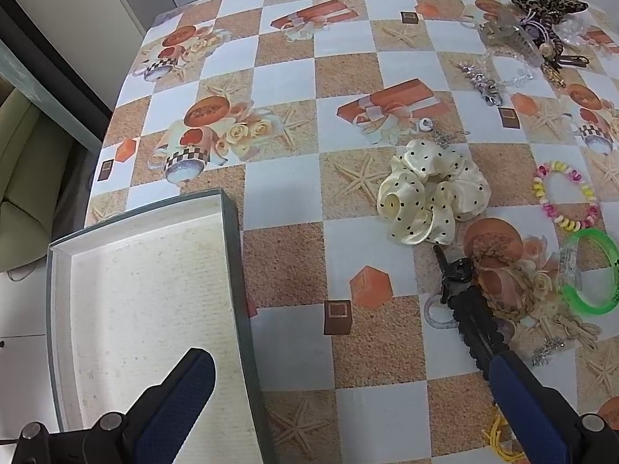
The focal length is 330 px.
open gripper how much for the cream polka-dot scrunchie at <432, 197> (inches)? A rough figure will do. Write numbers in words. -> three inches
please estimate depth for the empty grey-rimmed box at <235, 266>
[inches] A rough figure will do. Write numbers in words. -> nine inches
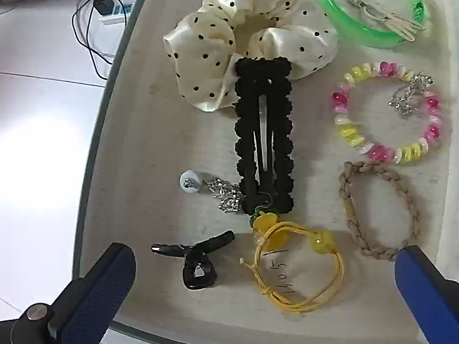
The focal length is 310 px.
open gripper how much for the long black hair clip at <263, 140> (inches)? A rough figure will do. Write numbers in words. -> one inch
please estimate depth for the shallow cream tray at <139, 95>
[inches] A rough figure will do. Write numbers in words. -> seven inches
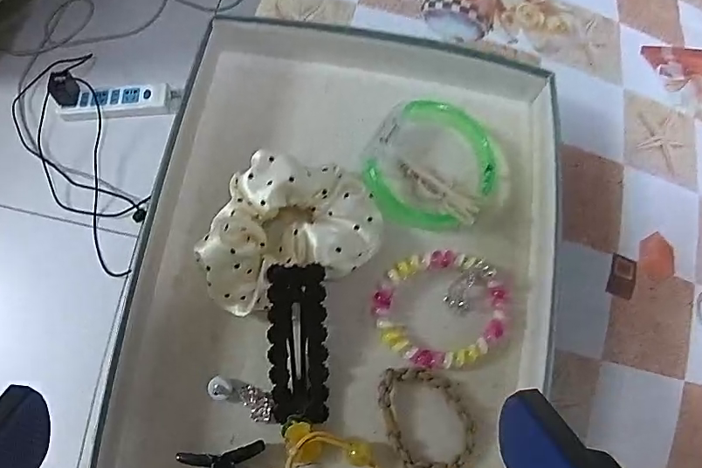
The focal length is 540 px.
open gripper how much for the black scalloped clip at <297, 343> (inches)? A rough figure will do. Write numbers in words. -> one inch
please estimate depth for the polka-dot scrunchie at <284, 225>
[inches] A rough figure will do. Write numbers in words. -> eleven inches
